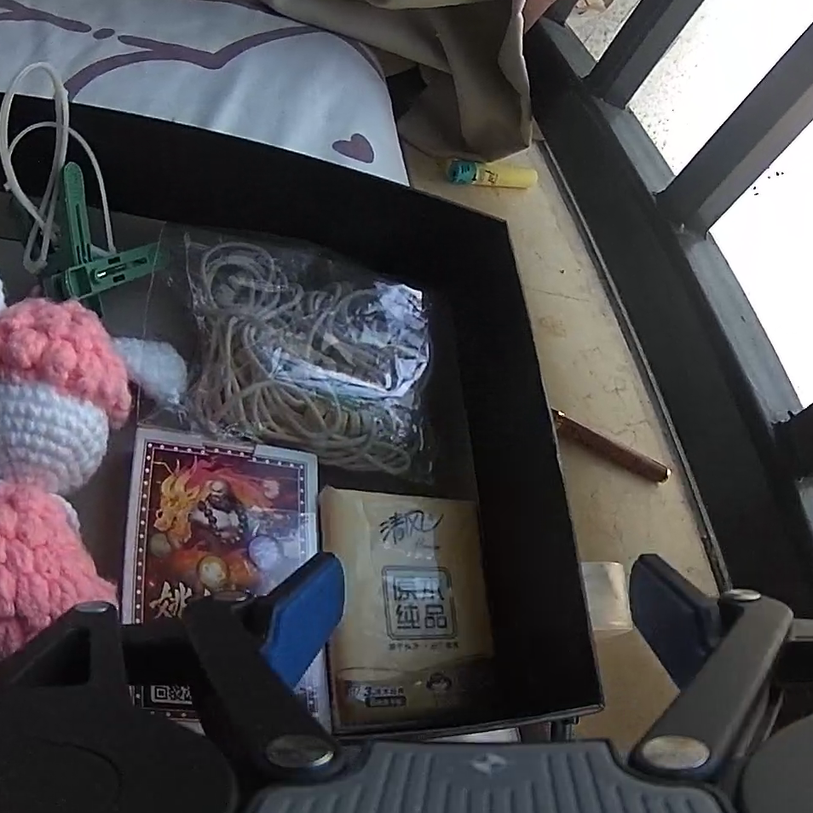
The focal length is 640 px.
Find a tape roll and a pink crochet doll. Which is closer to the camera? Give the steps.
Tape roll: at (604, 594), depth ~ 27.0 cm
Pink crochet doll: at (20, 428), depth ~ 12.6 cm
Comparison: 12.6 < 27.0
Closer: pink crochet doll
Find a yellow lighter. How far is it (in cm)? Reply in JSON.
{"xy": [489, 176], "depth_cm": 45.0}
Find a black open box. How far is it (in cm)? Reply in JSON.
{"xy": [522, 343], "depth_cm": 21.0}
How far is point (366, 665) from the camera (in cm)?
16.9
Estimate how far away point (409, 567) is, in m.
0.19
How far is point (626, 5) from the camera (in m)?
0.42
